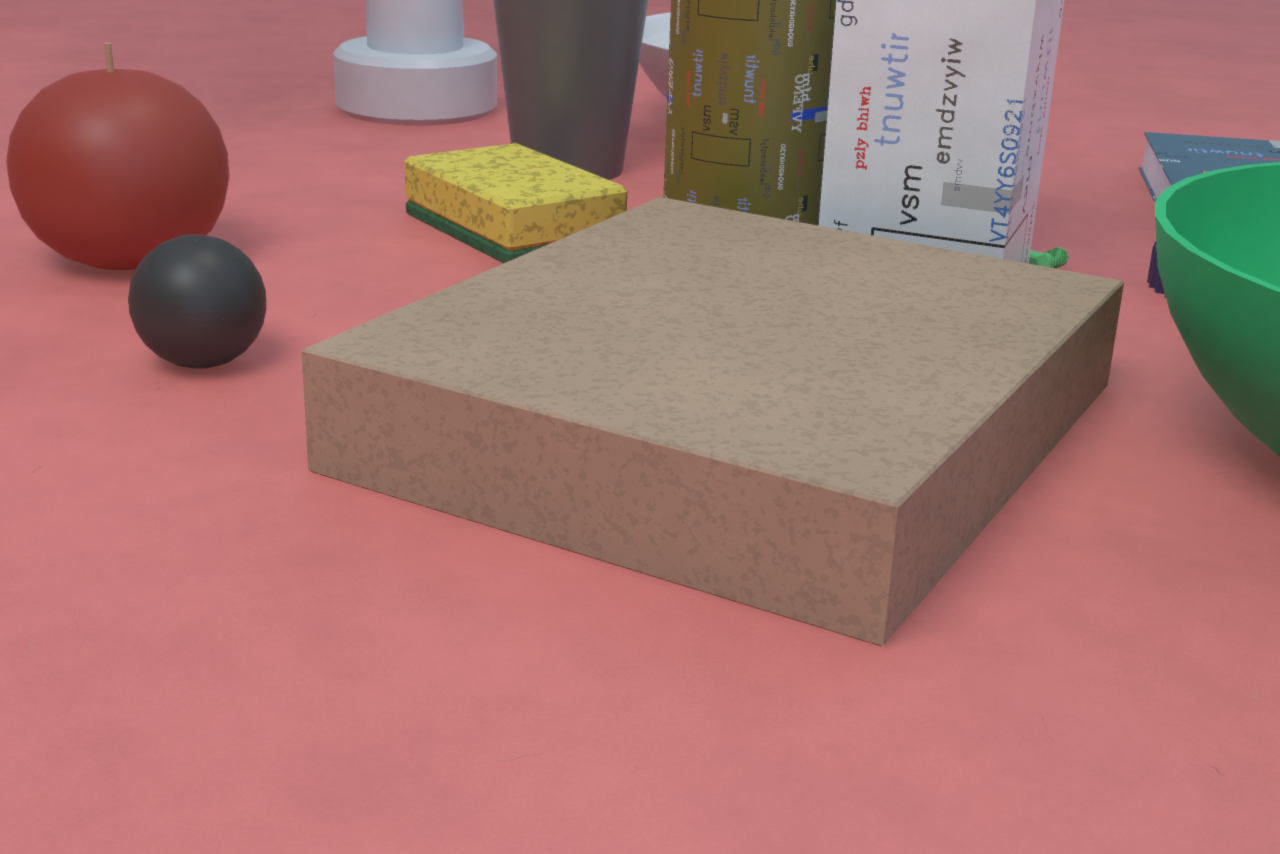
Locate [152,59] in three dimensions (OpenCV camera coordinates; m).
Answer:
(-0.307, -0.231, 0.992)

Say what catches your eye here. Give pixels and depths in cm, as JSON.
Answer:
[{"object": "box", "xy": [725, 403], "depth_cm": 39.9}, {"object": "ball", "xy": [197, 301], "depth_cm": 48.5}]

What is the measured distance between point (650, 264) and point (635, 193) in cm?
23.1

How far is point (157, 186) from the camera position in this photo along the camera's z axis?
1.855 feet

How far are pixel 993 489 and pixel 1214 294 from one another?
76mm

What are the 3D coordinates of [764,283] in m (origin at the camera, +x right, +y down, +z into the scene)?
(0.039, -0.045, 0.491)

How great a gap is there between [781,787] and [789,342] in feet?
0.529

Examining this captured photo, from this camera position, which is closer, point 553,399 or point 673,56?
point 553,399

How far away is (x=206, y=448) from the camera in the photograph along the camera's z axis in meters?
0.453

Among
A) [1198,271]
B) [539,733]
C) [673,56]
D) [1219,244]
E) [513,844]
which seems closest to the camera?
[513,844]

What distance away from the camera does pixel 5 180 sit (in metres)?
0.715

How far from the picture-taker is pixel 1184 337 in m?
0.444

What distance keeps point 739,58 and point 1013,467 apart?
0.212 meters

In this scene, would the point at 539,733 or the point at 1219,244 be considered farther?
the point at 1219,244

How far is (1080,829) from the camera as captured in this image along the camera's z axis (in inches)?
11.97

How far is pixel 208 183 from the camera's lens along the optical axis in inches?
22.95

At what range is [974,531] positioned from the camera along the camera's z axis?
41.2 cm

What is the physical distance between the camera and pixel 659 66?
809 mm
